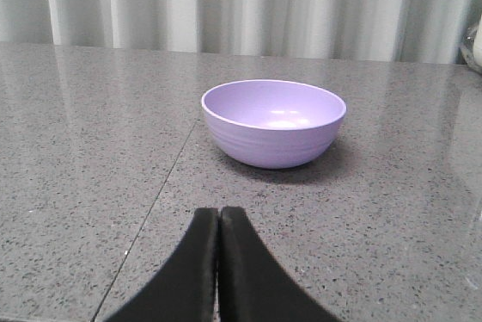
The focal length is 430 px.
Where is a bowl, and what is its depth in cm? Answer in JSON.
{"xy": [298, 111], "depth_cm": 44.7}
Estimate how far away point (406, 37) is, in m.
0.799
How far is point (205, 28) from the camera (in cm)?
82.6
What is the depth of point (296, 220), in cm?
32.5
